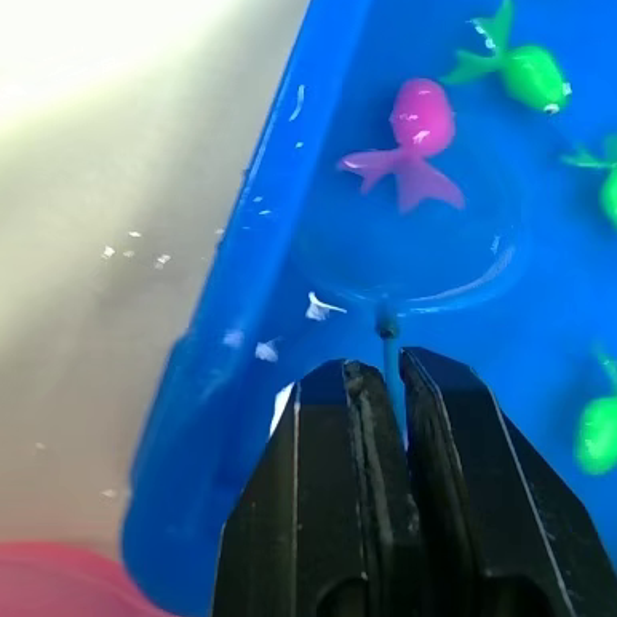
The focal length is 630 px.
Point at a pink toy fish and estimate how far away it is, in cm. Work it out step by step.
Pixel: (422, 119)
Endpoints: (347, 155), (449, 142)
Size in the image = sqrt((449 - 347)^2 + (155 - 142)^2) = 103 px
Physical size: about 2.6 cm
Distance from the camera = focal length * physical size / size in the image = 630 * 2.6 / 103 = 15.9 cm
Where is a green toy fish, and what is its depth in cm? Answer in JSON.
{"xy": [606, 432], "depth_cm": 14.8}
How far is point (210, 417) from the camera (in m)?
0.096
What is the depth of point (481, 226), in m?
0.155
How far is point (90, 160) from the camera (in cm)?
17.0
